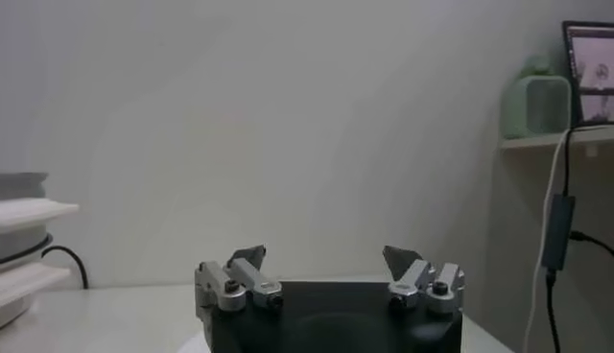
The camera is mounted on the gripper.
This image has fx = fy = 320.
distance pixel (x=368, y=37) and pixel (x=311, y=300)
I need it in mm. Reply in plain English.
I'd say 613 millimeters.
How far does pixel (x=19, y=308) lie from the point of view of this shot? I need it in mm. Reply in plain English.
Depth: 292 millimeters.
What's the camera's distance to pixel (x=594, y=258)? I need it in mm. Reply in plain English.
726 millimeters.
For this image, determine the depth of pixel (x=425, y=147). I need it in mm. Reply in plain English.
Roughly 673 millimeters.
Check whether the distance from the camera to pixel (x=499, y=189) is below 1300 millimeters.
yes
